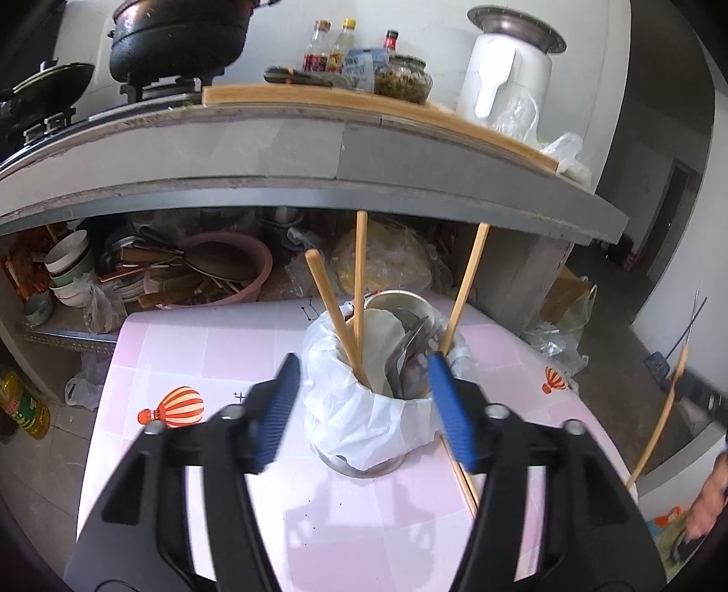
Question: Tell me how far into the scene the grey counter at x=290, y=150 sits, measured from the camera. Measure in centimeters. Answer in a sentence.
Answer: The estimated depth of the grey counter at x=290, y=150 from the camera is 21.8cm.

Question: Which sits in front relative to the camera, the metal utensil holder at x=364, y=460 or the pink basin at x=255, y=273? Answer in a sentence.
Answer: Of the metal utensil holder at x=364, y=460 and the pink basin at x=255, y=273, nearest the camera position is the metal utensil holder.

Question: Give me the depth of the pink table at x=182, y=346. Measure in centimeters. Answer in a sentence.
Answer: The camera's distance to the pink table at x=182, y=346 comes out to 31.7cm.

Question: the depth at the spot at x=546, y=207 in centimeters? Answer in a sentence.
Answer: The distance between the lens and the spot at x=546, y=207 is 31.8cm.

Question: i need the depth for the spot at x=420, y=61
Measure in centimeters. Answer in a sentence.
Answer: Measured from the camera, the spot at x=420, y=61 is 44.2cm away.

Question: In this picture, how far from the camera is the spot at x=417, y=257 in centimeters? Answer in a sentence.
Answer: The spot at x=417, y=257 lies at roughly 53.3cm from the camera.

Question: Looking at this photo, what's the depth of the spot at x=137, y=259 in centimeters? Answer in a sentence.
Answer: The estimated depth of the spot at x=137, y=259 from the camera is 42.6cm.

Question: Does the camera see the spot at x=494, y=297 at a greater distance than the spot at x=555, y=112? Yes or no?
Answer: no

